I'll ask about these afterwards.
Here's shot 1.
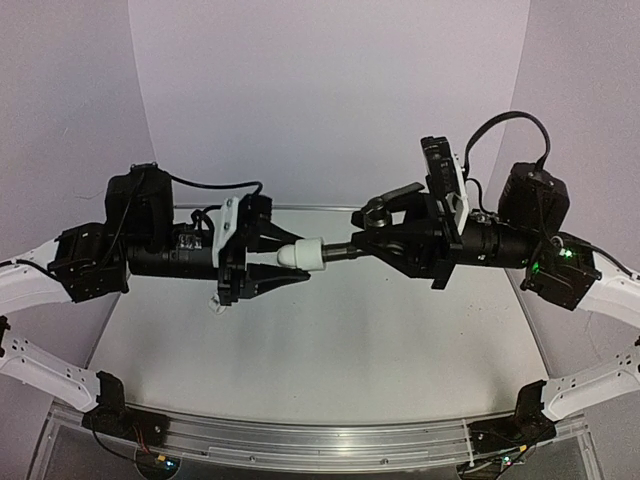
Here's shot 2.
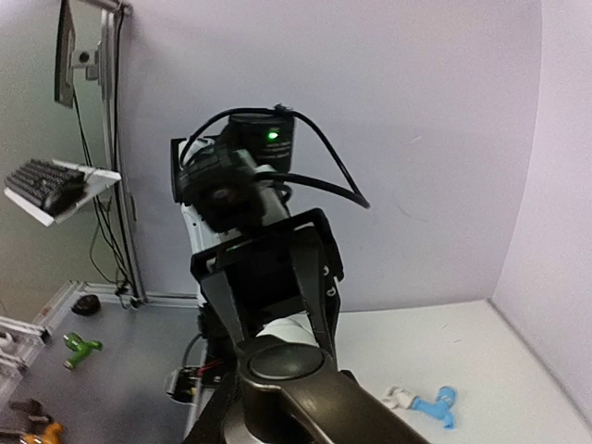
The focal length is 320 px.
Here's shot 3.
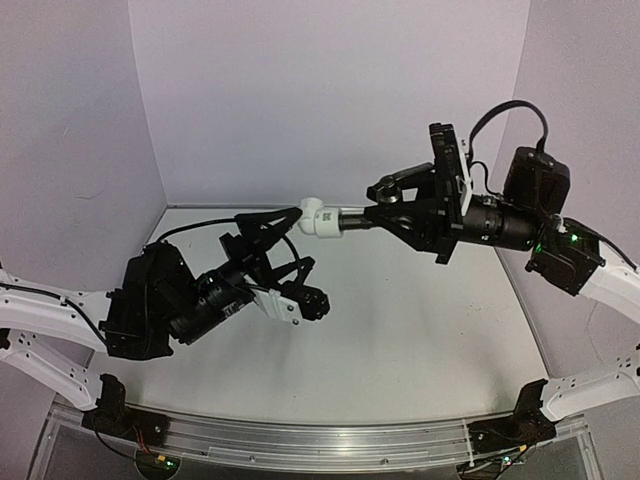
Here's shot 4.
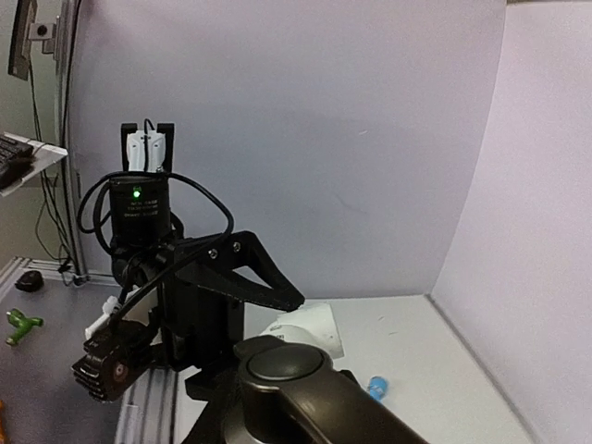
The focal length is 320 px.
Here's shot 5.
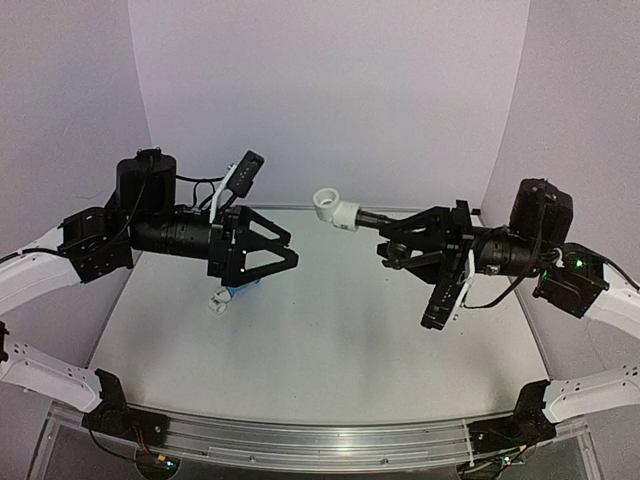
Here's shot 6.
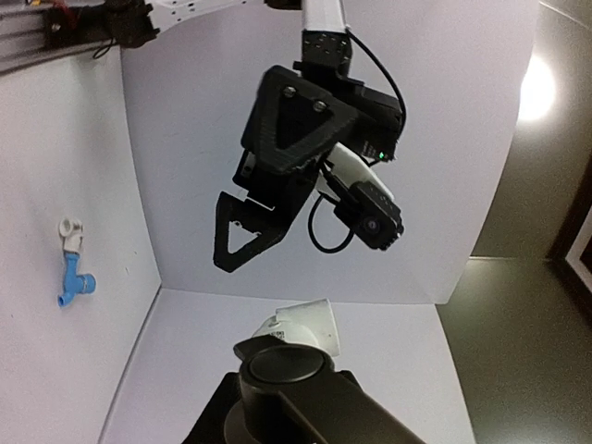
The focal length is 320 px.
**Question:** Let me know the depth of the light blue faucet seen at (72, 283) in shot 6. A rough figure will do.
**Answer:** approx. 47 cm

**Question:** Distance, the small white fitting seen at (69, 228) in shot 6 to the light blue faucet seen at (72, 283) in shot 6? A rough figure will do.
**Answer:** approx. 10 cm

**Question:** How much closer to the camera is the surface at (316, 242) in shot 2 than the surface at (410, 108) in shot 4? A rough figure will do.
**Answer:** 51 cm

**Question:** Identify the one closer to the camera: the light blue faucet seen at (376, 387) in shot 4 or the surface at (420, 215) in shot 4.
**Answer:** the light blue faucet seen at (376, 387) in shot 4

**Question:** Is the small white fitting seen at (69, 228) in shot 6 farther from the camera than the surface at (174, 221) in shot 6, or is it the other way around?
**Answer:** the surface at (174, 221) in shot 6

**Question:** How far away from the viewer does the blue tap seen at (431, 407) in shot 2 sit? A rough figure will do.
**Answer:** approx. 49 cm

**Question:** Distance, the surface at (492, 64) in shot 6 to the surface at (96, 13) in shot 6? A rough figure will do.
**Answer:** approx. 81 cm

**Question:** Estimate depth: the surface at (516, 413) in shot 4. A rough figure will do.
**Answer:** approx. 52 cm

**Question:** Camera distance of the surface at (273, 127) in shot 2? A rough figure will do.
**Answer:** approx. 24 cm

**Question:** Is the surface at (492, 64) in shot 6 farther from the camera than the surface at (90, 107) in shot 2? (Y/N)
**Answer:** N

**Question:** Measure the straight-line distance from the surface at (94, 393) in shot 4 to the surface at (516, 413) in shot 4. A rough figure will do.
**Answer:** approx. 82 cm

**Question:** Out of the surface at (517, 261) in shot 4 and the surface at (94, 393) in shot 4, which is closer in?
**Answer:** the surface at (94, 393) in shot 4

